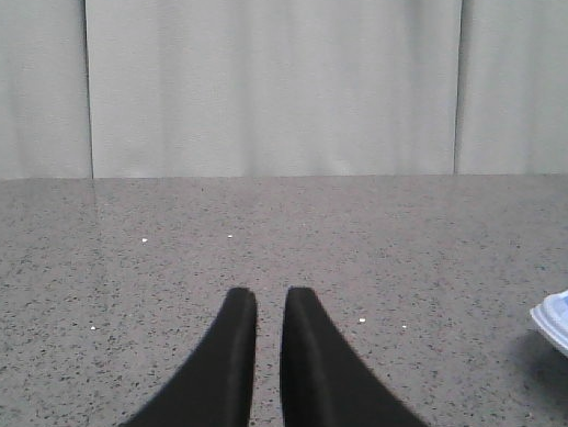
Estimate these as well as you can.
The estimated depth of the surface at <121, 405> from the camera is 27 cm.
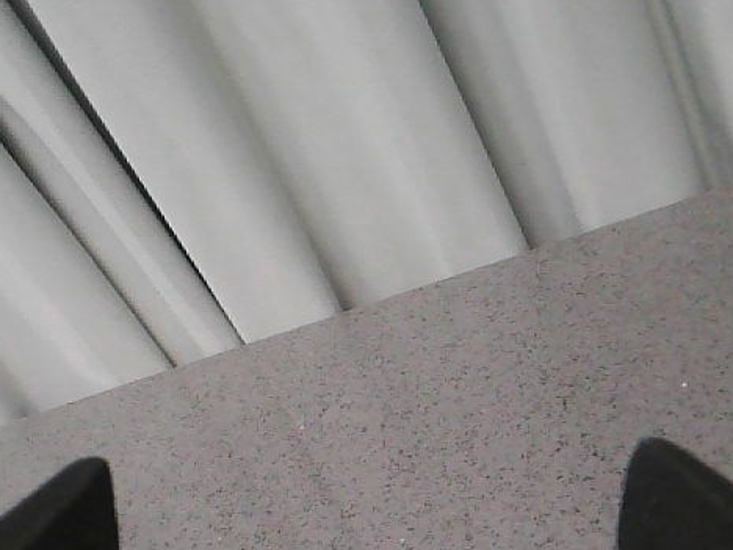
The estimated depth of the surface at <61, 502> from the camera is 10 cm.
